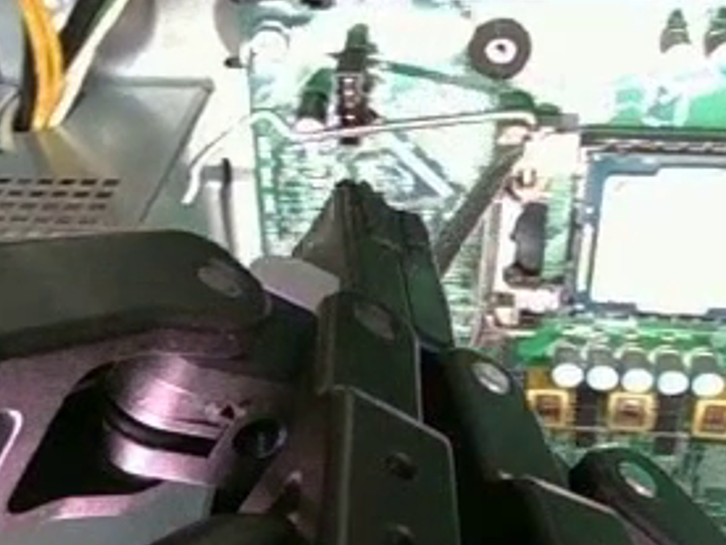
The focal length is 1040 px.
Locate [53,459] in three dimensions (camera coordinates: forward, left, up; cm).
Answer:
(10.5, 3.2, -1.9)

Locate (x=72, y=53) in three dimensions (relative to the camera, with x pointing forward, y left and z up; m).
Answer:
(0.196, 0.055, 0.041)

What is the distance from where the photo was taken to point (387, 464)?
94 mm

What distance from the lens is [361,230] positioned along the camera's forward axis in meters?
0.151

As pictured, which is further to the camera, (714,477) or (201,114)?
(714,477)

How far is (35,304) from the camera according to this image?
0.092 meters

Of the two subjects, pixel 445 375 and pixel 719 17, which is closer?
pixel 445 375

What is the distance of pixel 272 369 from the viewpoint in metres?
0.115

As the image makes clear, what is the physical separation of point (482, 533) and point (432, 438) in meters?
0.012

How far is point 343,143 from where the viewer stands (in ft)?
0.673

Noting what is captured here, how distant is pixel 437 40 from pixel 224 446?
0.363 ft

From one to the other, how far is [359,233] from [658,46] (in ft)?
0.259

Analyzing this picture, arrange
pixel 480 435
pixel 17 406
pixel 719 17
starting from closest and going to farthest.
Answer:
pixel 17 406 → pixel 480 435 → pixel 719 17

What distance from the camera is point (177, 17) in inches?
8.37

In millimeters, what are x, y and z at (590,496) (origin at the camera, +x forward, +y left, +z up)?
(119, -26, -25)

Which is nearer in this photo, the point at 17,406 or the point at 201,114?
the point at 17,406

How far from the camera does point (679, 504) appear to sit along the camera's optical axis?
0.122m

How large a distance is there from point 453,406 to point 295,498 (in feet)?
0.105

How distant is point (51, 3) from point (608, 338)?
0.455ft

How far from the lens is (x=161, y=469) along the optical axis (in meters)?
0.111

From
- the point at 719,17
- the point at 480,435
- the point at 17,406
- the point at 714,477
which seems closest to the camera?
the point at 17,406

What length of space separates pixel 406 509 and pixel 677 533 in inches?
1.64

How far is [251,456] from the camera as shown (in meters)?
0.115
